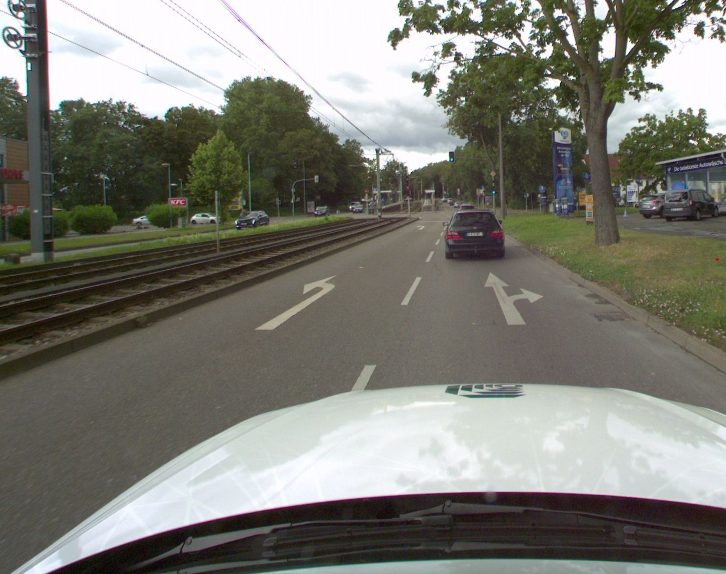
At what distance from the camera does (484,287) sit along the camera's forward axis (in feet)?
29.2

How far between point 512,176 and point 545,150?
480cm

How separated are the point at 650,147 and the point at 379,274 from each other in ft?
145

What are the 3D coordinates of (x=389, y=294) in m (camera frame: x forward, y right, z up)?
(8.81, 0.46, -0.14)

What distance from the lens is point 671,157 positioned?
3729cm

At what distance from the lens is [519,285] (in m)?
8.79

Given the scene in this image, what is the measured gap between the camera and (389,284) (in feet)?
32.9

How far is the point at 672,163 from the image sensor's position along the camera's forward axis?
31.0 metres

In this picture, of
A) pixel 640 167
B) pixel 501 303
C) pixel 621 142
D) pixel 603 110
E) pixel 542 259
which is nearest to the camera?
pixel 501 303

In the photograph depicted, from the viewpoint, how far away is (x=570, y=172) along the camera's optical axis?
121 ft

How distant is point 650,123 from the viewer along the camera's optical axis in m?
41.6

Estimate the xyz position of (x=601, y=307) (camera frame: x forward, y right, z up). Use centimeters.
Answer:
(660, 347, -37)

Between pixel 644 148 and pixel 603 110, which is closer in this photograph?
pixel 603 110

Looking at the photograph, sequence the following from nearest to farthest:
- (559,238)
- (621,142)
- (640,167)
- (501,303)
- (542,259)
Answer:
(501,303), (542,259), (559,238), (640,167), (621,142)

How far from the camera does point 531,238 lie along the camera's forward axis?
1674 cm

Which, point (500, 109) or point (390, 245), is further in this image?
point (390, 245)

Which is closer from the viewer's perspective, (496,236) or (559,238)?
(496,236)

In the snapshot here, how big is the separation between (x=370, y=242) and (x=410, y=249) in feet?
11.2

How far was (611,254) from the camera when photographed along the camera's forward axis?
10569mm

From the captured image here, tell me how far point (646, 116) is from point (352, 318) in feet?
156

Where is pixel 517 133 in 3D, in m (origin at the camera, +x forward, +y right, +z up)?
(36.06, 12.26, 12.13)

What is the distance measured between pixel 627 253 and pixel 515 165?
3646 centimetres

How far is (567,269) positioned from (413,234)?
16306 mm
